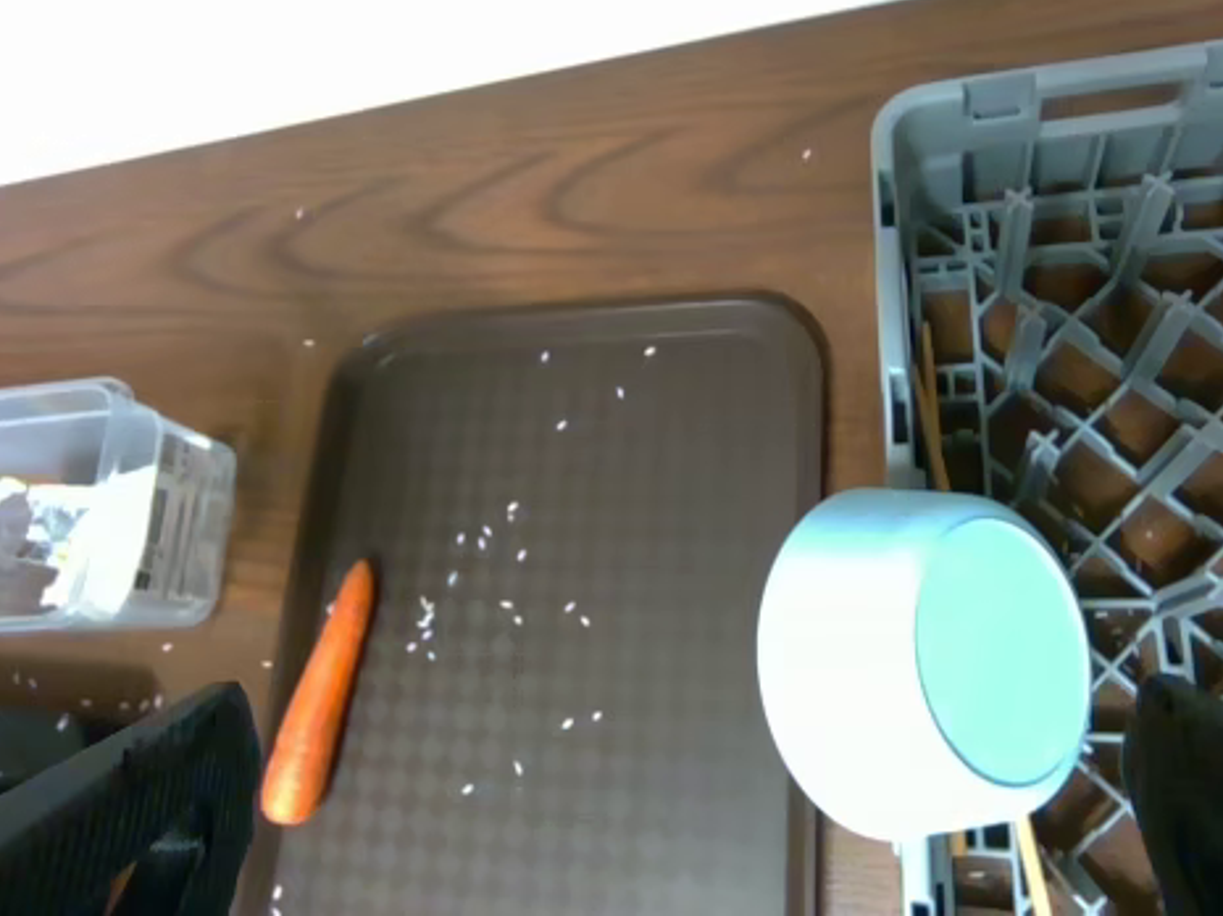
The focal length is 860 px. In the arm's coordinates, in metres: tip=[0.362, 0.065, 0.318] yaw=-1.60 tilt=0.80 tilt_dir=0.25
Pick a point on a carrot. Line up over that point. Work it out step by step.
Carrot: pixel (306, 748)
Spot straight below the gripper: (852, 742)
Offset right in the picture ≈ -0.291 m
Offset up in the picture ≈ -0.008 m
Picture right, in the arm's axes = (cos(yaw), sin(yaw)) = (cos(-1.60), sin(-1.60)) = (-0.029, -1.000)
Picture up, in the arm's axes = (-sin(yaw), cos(yaw)) = (1.000, -0.029)
Move = offset right · picture right + offset up · picture up = -0.291 · (-0.029, -1.000) + (-0.008) · (1.000, -0.029) = (0.000, 0.291) m
Target = tip + move = (0.362, 0.065) + (0.000, 0.291) = (0.362, 0.356) m
Length of the move = √(0.000² + 0.291²) = 0.291 m
Lined up before the move (within 0.02 m)? 0.291 ≥ 0.02, so no
